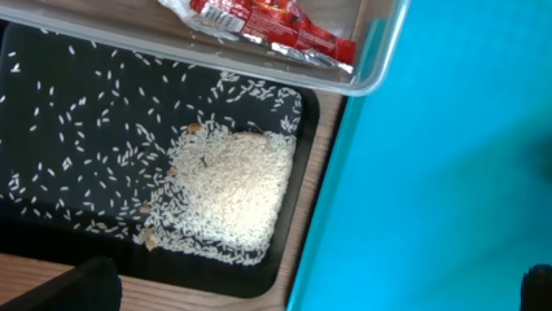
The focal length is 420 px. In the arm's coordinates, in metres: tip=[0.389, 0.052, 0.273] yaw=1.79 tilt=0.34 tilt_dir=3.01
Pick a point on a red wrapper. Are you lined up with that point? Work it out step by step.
Red wrapper: at (245, 1)
Where the gripper would land: (283, 127)
Gap right in the image ≈ -0.030 m
Gap up in the image ≈ 0.101 m
Image right, in the arm's axes = (cos(yaw), sin(yaw)) = (cos(1.79), sin(1.79)) = (-0.217, 0.976)
Image up, in the arm's axes = (-sin(yaw), cos(yaw)) = (-0.976, -0.217)
Move = gap right · image right + gap up · image up = -0.030 · (-0.217, 0.976) + 0.101 · (-0.976, -0.217) = (-0.092, -0.051) m
Target = tip + move = (0.389, 0.052) + (-0.092, -0.051) = (0.297, 0.001) m
Length of the move = √((-0.092)² + (-0.051)²) = 0.105 m
Lined up (within 0.02 m)? 0.105 ≥ 0.02, so no
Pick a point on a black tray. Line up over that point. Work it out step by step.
Black tray: at (20, 235)
Where the gripper would land: (283, 127)
Gap right in the image ≈ -0.224 m
Gap up in the image ≈ -0.089 m
Image right, in the arm's axes = (cos(yaw), sin(yaw)) = (cos(1.79), sin(1.79)) = (-0.217, 0.976)
Image up, in the arm's axes = (-sin(yaw), cos(yaw)) = (-0.976, -0.217)
Move = gap right · image right + gap up · image up = -0.224 · (-0.217, 0.976) + (-0.089) · (-0.976, -0.217) = (0.135, -0.199) m
Target = tip + move = (0.389, 0.052) + (0.135, -0.199) = (0.524, -0.147) m
Length of the move = √(0.135² + (-0.199)²) = 0.240 m
Lined up already (within 0.02 m)? 0.240 ≥ 0.02, so no
